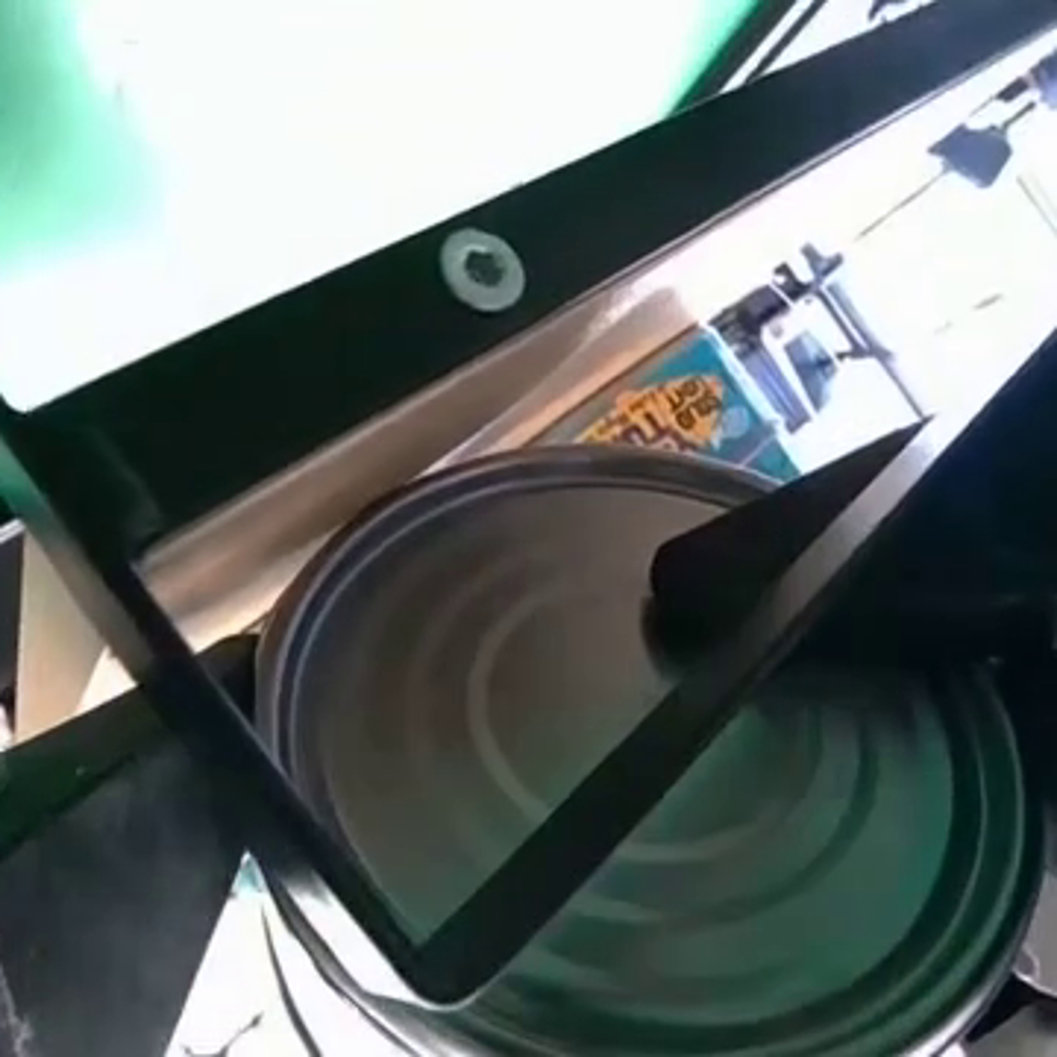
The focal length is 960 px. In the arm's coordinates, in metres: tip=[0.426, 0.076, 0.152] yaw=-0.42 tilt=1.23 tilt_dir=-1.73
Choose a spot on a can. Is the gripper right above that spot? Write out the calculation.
Can: pixel (794, 923)
Going straight down, the gripper lands at: (536, 513)
Error right in the image ≈ -0.003 m
Error up in the image ≈ 0.021 m, after correcting for the viewing angle (in raw pixels, the point is below the landing spot)
Image right, in the arm's axes = (cos(yaw), sin(yaw)) = (cos(-0.42), sin(-0.42)) = (0.913, -0.408)
Image up, in the arm's axes = (-sin(yaw), cos(yaw)) = (0.408, 0.913)
Move = error right · image right + error up · image up = -0.003 · (0.913, -0.408) + 0.021 · (0.408, 0.913) = (0.006, 0.020) m
New position = tip + move = (0.426, 0.076) + (0.006, 0.020) = (0.432, 0.096) m
Distance to move = √(0.006² + 0.020²) = 0.021 m
Lined up (within 0.02 m)? 0.021 ≥ 0.02, so no
